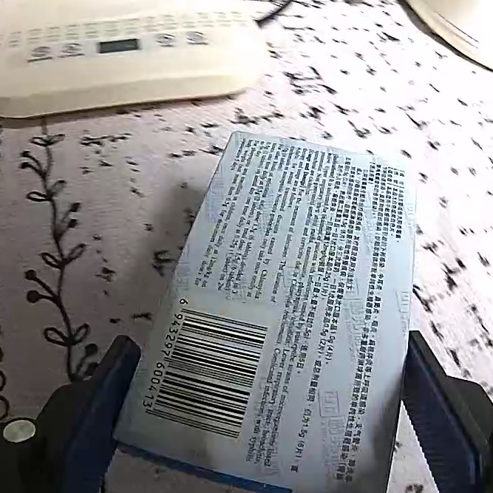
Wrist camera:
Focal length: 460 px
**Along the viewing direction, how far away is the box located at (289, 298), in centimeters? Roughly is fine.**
11

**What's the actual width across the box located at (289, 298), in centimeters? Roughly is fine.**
6

